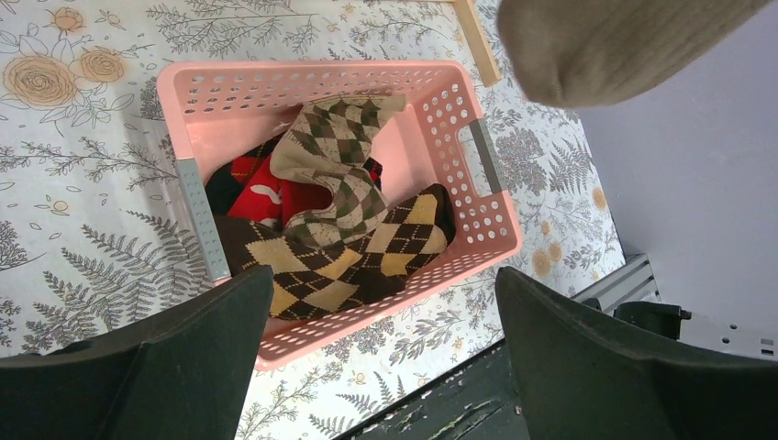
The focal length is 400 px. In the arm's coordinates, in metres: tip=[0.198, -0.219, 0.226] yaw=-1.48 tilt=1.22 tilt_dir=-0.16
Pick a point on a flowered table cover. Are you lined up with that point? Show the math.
Flowered table cover: at (101, 263)
Going straight down, the gripper lands at: (243, 305)
Gap right in the picture ≈ -0.102 m
Gap up in the picture ≈ 0.025 m
Picture right, in the arm's axes = (cos(yaw), sin(yaw)) = (cos(-1.48), sin(-1.48)) = (0.091, -0.996)
Picture up, in the arm's axes = (-sin(yaw), cos(yaw)) = (0.996, 0.091)
Move = gap right × picture right + gap up × picture up = -0.102 × (0.091, -0.996) + 0.025 × (0.996, 0.091) = (0.016, 0.104) m
Target = tip + move = (0.198, -0.219) + (0.016, 0.104) = (0.214, -0.115) m
Distance to move = √(0.016² + 0.104²) = 0.105 m
Lined up (within 0.02 m)? 0.105 ≥ 0.02, so no
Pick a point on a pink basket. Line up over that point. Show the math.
Pink basket: at (230, 101)
Going straight down, the gripper lands at: (243, 305)
Gap right in the picture ≈ -0.036 m
Gap up in the picture ≈ 0.160 m
Picture right, in the arm's axes = (cos(yaw), sin(yaw)) = (cos(-1.48), sin(-1.48)) = (0.091, -0.996)
Picture up, in the arm's axes = (-sin(yaw), cos(yaw)) = (0.996, 0.091)
Move = gap right × picture right + gap up × picture up = -0.036 × (0.091, -0.996) + 0.160 × (0.996, 0.091) = (0.156, 0.050) m
Target = tip + move = (0.198, -0.219) + (0.156, 0.050) = (0.354, -0.169) m
Distance to move = √(0.156² + 0.050²) = 0.164 m
Lined up already (within 0.02 m)? 0.164 ≥ 0.02, so no
